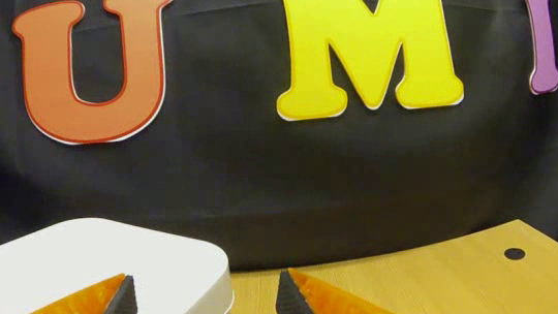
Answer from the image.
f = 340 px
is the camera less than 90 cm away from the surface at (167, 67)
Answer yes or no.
Yes.
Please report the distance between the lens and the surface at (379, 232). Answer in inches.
23.2
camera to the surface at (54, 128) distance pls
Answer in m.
0.461
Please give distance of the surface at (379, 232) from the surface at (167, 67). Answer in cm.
49.4
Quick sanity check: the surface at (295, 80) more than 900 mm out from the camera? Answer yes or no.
No.
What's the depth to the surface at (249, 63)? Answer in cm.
47.4
